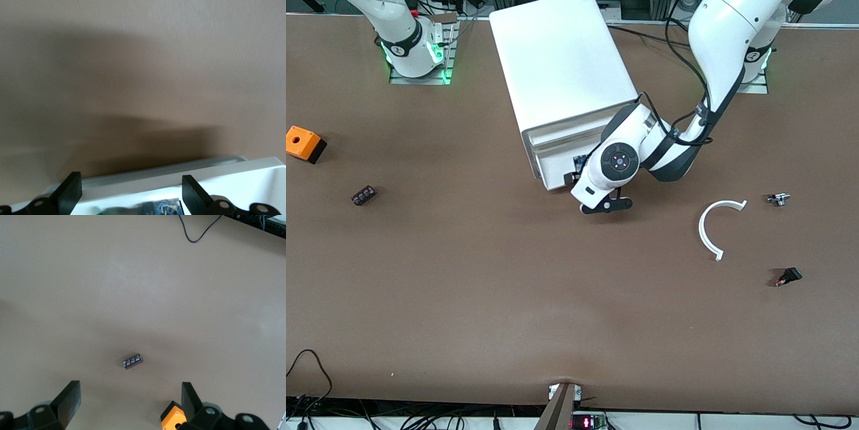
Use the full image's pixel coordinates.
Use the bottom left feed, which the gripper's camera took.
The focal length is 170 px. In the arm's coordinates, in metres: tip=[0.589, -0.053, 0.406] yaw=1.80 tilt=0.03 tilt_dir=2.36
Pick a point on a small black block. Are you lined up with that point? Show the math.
Small black block: pixel (133, 361)
Spot straight below the gripper: (136, 329)
Error right in the image: about -0.009 m
Error up in the image: about -0.101 m
Image right, in the arm's axes = (cos(yaw), sin(yaw)) = (cos(1.80), sin(1.80)) = (-0.227, 0.974)
Image up, in the arm's axes = (-sin(yaw), cos(yaw)) = (-0.974, -0.227)
Move = error right * image right + error up * image up = -0.009 * (-0.227, 0.974) + (-0.101) * (-0.974, -0.227) = (0.100, 0.014) m
New position = tip + move = (0.589, -0.053) + (0.100, 0.014) = (0.689, -0.039) m
Distance to move = sqrt(0.100^2 + 0.014^2) = 0.101 m
Lined up (within 0.02 m)? 0.101 >= 0.02, so no
